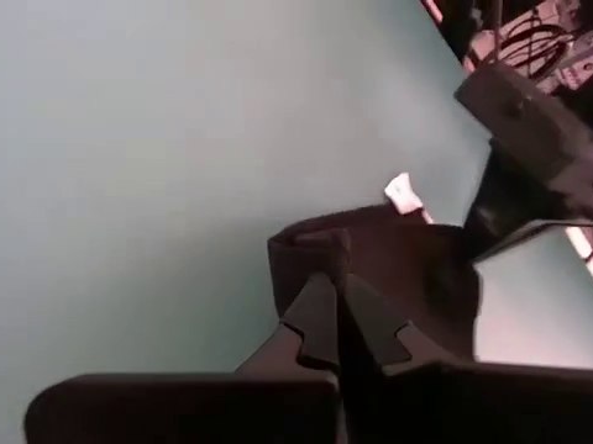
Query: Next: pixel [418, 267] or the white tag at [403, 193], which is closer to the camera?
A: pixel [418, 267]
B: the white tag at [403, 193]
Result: A
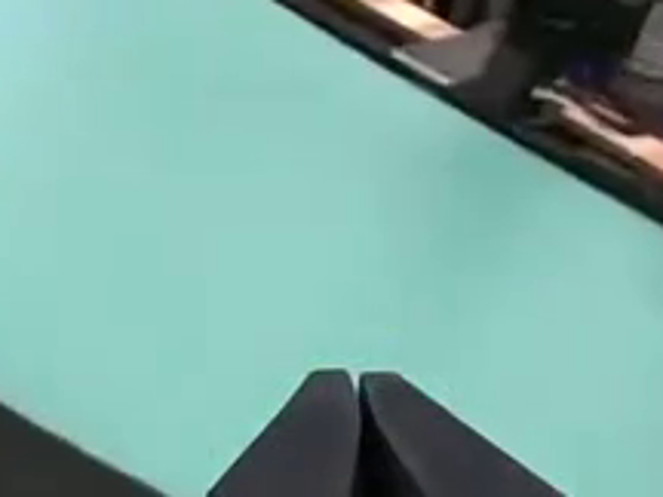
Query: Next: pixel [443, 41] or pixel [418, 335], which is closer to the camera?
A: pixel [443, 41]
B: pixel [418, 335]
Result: B
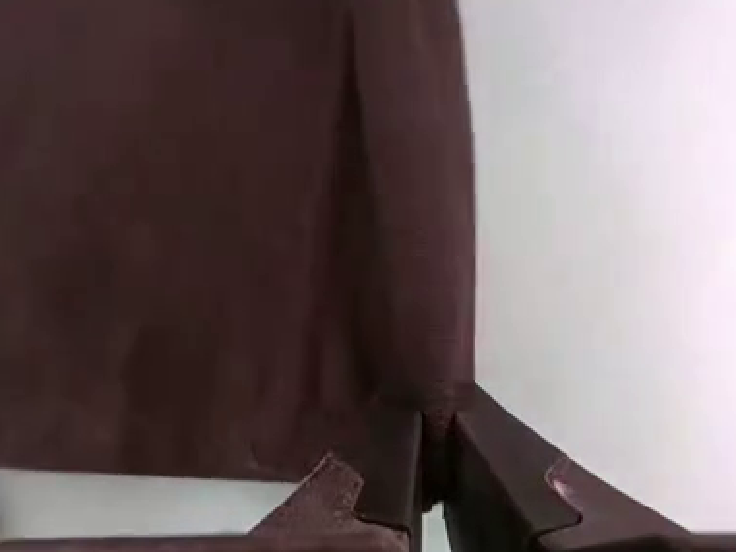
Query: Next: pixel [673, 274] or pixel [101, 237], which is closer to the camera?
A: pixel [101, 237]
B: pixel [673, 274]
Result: A
